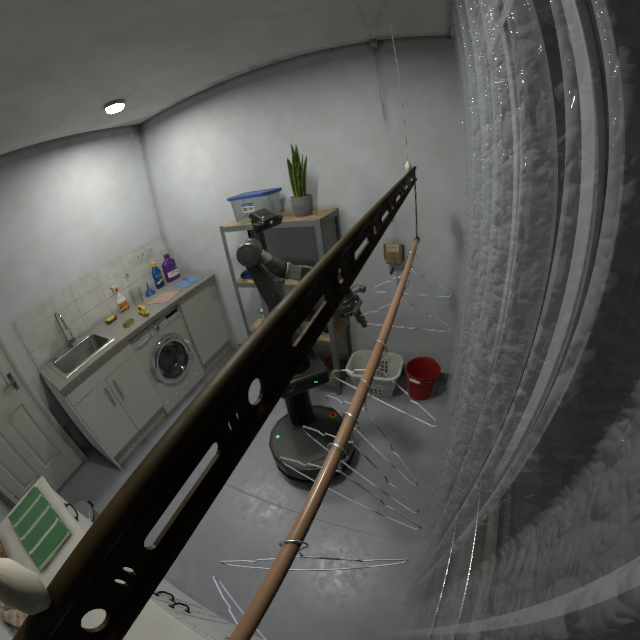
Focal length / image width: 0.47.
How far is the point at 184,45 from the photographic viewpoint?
985 mm

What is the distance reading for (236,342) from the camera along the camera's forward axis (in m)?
3.227

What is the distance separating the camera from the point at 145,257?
2.643 metres

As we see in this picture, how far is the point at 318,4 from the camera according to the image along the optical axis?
0.829 metres

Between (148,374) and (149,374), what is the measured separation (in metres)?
0.011

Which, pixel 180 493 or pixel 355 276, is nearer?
pixel 355 276

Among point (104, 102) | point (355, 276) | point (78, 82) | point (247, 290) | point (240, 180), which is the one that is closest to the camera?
point (355, 276)

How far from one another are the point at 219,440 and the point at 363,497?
70.11 inches

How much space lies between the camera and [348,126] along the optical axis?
1693 millimetres

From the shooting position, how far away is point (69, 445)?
5.936 feet

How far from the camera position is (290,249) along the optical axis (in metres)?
2.362

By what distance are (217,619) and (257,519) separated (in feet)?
2.419

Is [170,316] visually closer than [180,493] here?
No

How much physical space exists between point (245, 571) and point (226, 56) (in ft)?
10.045

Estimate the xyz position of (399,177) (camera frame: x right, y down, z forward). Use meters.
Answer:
(0.517, -0.926, 1.761)

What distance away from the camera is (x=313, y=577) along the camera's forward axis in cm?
121.5

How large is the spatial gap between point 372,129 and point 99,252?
2.449 meters

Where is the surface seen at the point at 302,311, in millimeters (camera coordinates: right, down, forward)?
(-19, -9, 333)

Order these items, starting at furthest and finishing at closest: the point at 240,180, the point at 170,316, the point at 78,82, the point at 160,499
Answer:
the point at 170,316 > the point at 240,180 > the point at 78,82 > the point at 160,499

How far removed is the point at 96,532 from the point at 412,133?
207.5cm

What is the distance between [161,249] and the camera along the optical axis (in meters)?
2.821

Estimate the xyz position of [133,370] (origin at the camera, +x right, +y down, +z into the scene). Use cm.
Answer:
(-147.9, 40.0, 204.9)

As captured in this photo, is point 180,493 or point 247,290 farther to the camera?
point 247,290
